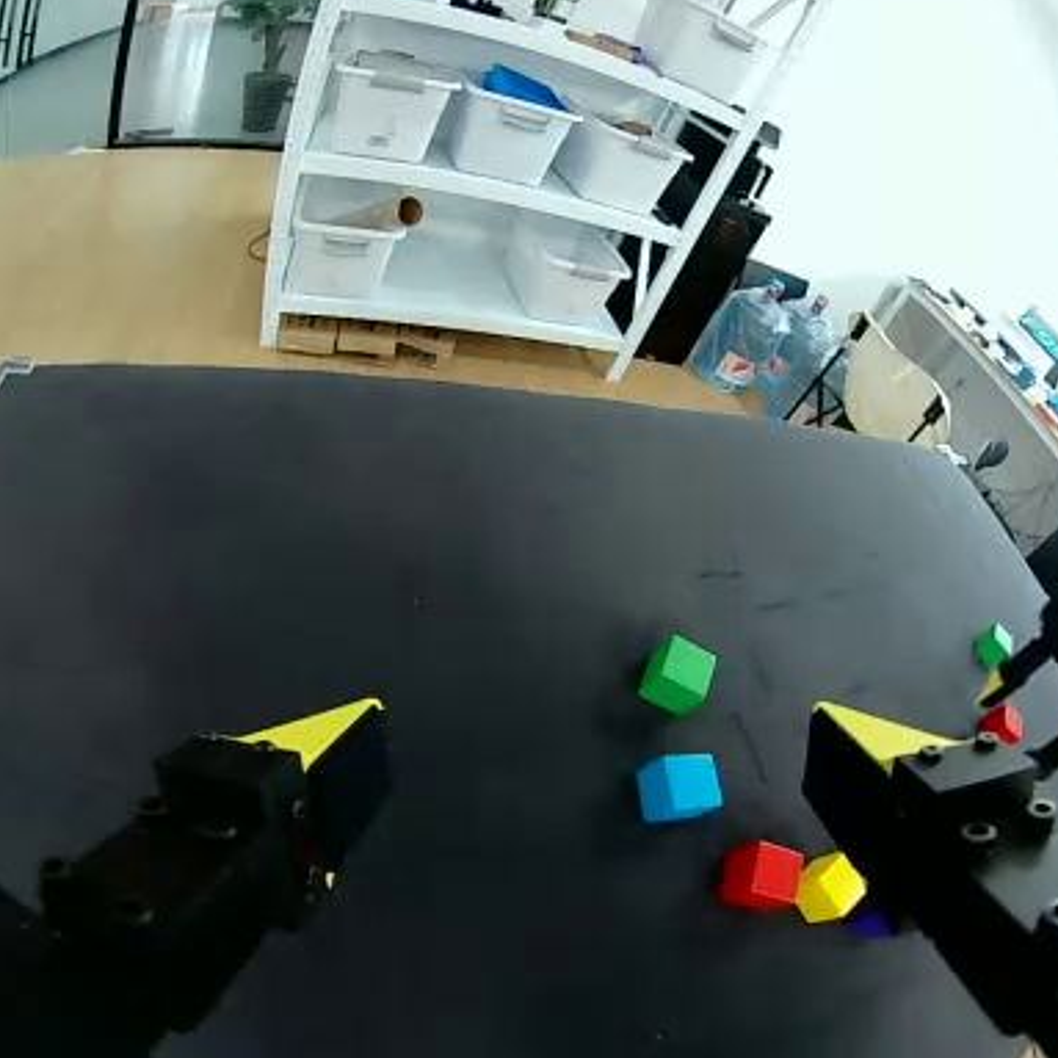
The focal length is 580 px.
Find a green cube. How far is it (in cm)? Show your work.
Position in the image: (678, 675)
Edge pixels: (663, 709), (695, 644)
Span in pixels = sqrt((695 - 663)^2 + (709 - 644)^2) = 72 px
Physical span: about 4.1 cm
Distance from the camera = focal length * physical span / span in pixels = 580 * 4.1 / 72 = 33.0 cm
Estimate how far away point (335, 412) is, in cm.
36.3
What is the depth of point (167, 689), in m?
0.20
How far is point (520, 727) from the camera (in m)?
0.28
